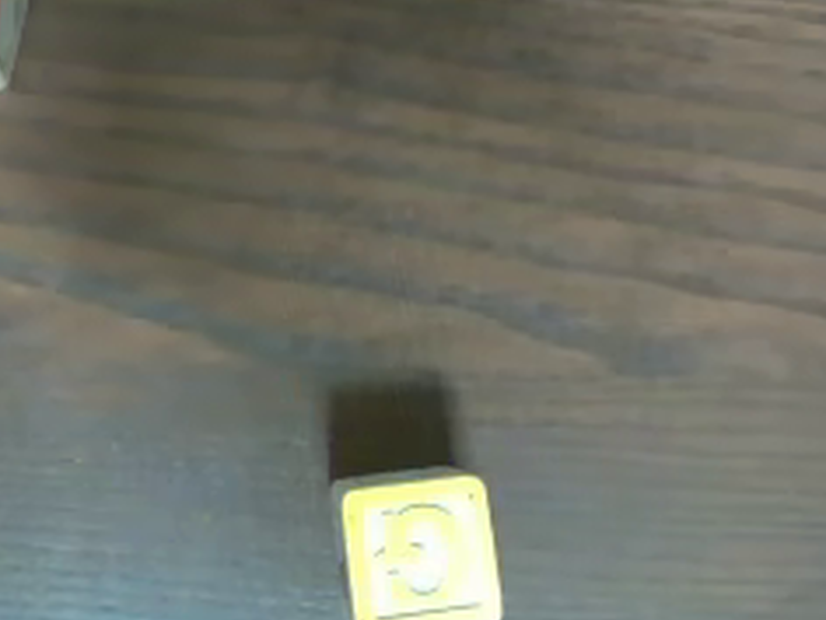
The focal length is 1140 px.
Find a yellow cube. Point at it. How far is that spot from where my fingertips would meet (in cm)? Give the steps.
Where the fingertips would meet: at (276, 568), depth: about 9.5 cm
Yellow cube: at (407, 516), depth: about 23.3 cm
Ahead = object depth - fingertip depth = 23.3 - 9.5 = 13.8 cm
Right of the fingertips: about 2.6 cm
Down from the fingertips: about 3.8 cm
Total distance = sqrt(ahead^2 + right^2 + down^2) = sqrt(13.8^2 + 2.6^2 + 3.8^2) = 14.5 cm
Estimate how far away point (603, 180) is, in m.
0.280
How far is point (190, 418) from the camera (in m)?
0.264
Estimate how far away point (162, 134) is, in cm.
27.7
